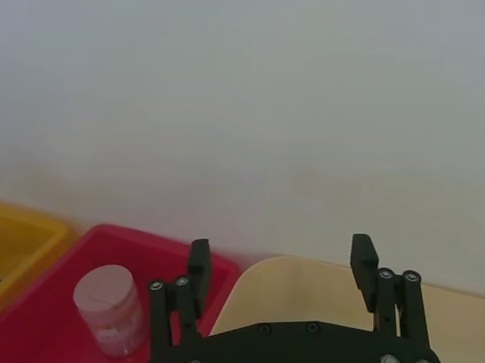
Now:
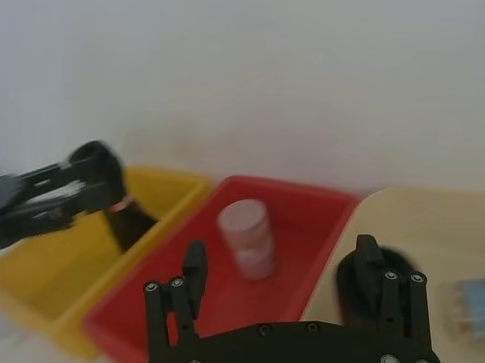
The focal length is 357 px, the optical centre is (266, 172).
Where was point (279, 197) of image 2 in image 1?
[154, 256]
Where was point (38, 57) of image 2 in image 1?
out of view
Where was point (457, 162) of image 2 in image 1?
[338, 242]
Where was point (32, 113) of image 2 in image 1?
out of view
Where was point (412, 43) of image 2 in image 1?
[304, 126]
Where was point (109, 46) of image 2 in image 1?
out of view
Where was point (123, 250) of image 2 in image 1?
out of view
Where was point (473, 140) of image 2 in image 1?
[354, 224]
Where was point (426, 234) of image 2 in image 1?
[305, 303]
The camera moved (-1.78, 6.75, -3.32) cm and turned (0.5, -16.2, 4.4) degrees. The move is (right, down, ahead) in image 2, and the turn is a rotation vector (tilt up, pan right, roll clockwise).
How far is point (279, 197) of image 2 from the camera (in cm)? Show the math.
Same point in image 1: (154, 256)
Lens distortion: small
With the camera's turn undone = (154, 256) rotated by (-0.5, 16.2, -4.4) degrees = (265, 260)
Shift in y = 260 - 197 = 63 px
Pixels from centre = 260 - 172 = 88 px
Depth = (focal length × move down - pixels from centre × move ahead) / shift = (357 × 6.75 - 88 × (-3.32)) / 63 = (2409.75 - (-292.16)) / 63 = 2701.91 / 63 = 42.9 cm
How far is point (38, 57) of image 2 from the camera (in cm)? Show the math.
Same point in image 1: out of view, so can't triangulate
Depth by eye ≈ 51.9 cm
